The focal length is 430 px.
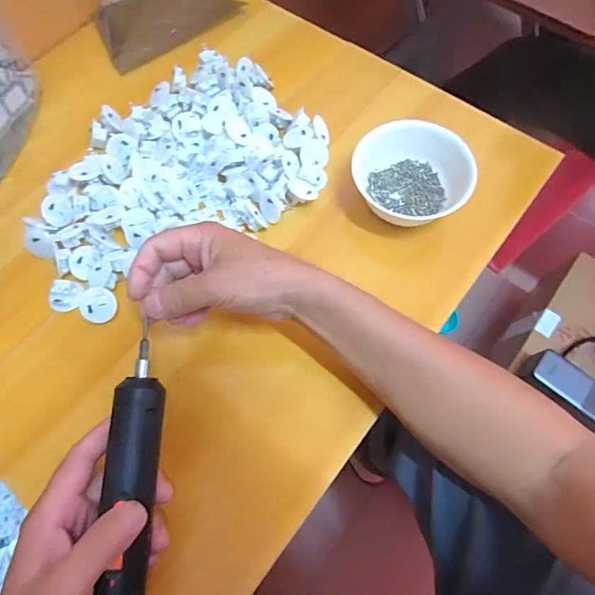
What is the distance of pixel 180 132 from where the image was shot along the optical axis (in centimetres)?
46.6

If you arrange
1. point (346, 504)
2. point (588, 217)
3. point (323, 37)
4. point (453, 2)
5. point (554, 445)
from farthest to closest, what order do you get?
point (588, 217), point (346, 504), point (453, 2), point (323, 37), point (554, 445)

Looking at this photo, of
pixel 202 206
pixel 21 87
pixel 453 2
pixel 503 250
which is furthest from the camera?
pixel 503 250

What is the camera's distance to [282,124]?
19.11 inches

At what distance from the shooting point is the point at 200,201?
44.4cm

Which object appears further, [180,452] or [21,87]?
[21,87]

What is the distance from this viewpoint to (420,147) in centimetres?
45.0

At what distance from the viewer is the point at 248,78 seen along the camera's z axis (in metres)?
0.50

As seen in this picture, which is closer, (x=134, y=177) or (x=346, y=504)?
(x=134, y=177)

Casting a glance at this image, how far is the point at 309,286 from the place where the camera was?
0.32 meters

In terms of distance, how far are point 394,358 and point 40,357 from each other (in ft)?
1.08

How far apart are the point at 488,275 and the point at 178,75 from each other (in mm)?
748

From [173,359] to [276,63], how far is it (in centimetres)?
39.3

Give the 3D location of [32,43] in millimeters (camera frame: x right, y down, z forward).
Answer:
(-325, -311, 529)

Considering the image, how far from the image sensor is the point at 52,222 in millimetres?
439

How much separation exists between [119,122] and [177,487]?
1.282ft

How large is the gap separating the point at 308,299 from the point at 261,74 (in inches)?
12.92

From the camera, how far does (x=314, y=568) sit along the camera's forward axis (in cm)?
76.6

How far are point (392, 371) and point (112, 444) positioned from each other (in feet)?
0.68

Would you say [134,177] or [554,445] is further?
[134,177]

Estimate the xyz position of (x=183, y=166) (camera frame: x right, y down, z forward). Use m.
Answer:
(-0.122, -0.140, 0.463)

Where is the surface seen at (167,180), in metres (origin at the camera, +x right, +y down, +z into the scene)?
(-0.134, -0.120, 0.445)

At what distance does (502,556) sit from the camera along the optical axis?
1.154ft
